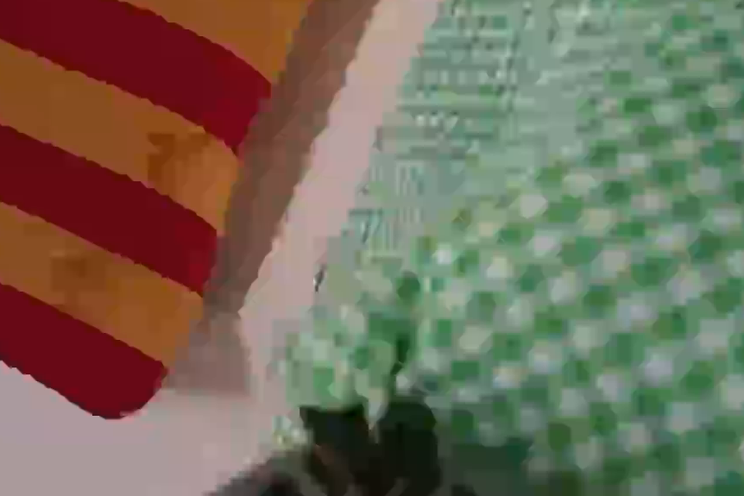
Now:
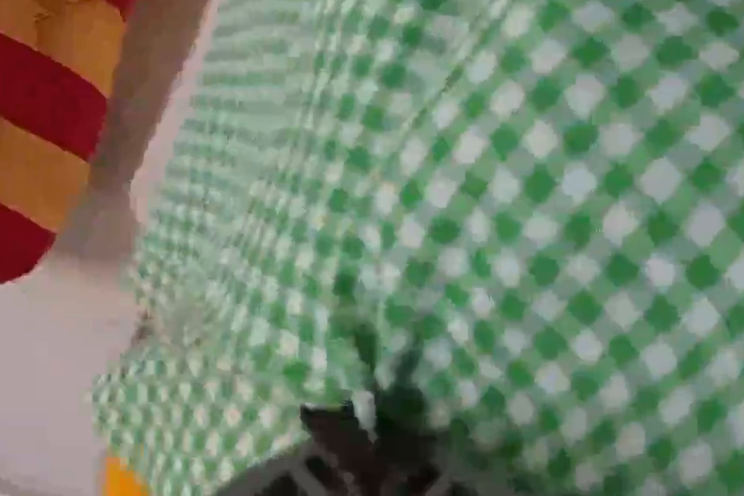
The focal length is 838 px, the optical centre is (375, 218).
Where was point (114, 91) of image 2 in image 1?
[226, 227]
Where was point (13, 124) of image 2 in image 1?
[122, 258]
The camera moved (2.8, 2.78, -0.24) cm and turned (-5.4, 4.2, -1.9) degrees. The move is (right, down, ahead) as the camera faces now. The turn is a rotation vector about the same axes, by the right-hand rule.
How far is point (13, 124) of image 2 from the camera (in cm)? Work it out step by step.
Same point in image 1: (122, 258)
Lens distortion: too large to triangulate
Estimated depth ≈ 49.2 cm
